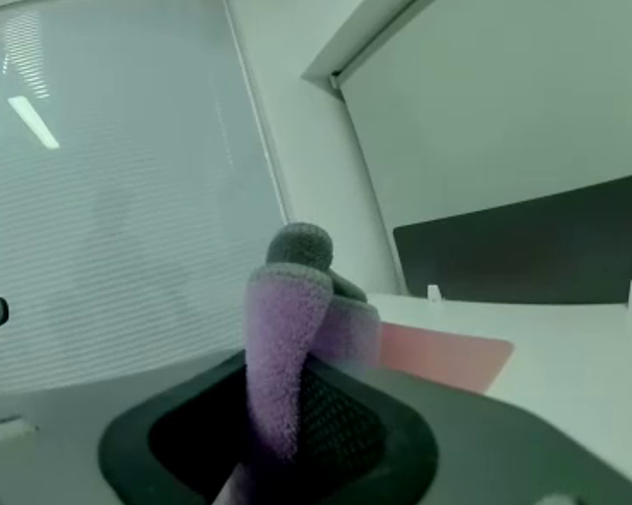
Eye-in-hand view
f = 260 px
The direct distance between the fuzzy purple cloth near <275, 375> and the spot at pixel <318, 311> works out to 2.6 cm.
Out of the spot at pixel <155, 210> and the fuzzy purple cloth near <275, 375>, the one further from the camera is the spot at pixel <155, 210>.
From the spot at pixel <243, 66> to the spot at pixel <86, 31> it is 70.4 cm.
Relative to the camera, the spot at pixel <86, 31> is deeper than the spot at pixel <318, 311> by 48.2 cm.
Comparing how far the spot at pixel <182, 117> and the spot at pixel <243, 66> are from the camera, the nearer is the spot at pixel <182, 117>.
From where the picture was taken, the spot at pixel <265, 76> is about 95.7 cm away.
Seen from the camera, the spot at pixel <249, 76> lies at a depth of 94.0 cm.
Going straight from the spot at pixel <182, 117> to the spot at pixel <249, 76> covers 36.6 cm.
